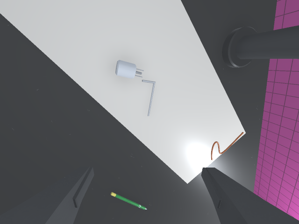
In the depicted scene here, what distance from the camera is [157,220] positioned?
476mm

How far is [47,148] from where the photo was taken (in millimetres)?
289

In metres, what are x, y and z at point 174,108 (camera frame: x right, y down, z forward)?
(0.066, -0.010, 0.341)

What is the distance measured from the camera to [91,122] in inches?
11.64

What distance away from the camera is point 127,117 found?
31.4 centimetres

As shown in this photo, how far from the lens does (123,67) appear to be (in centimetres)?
24.0

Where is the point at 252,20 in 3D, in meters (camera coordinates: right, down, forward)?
(0.252, -0.224, 0.321)

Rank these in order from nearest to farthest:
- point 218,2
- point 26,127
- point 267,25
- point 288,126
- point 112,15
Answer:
point 112,15 → point 26,127 → point 218,2 → point 267,25 → point 288,126

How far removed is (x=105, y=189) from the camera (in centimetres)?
36.8

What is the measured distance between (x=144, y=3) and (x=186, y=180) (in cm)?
49.8

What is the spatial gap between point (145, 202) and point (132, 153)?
20.0 centimetres

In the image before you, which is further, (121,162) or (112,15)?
(121,162)

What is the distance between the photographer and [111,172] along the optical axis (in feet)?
1.164

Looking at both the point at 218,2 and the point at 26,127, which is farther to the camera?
the point at 218,2

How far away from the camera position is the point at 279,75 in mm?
479

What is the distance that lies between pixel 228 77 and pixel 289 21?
0.969 ft

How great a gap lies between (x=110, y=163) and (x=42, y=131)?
0.168m
